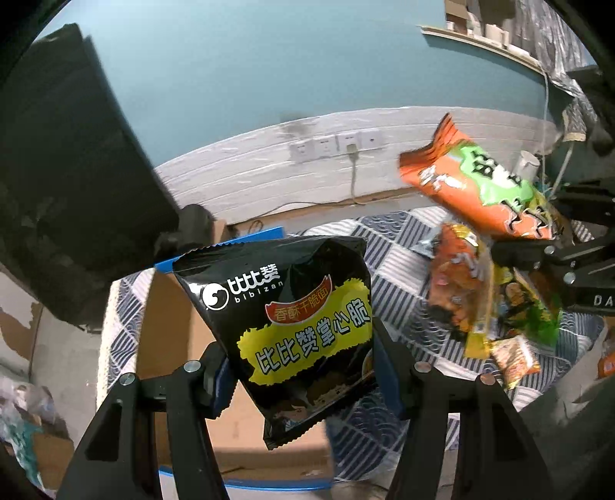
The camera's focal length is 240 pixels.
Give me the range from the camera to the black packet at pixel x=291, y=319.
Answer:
9.1 cm
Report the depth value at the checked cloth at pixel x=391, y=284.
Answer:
34.5 cm
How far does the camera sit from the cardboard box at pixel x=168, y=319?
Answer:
32.2 cm
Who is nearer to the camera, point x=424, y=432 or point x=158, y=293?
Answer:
Point x=424, y=432
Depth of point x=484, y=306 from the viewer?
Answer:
25.6 cm
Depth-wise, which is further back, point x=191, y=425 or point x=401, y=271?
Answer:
Point x=401, y=271
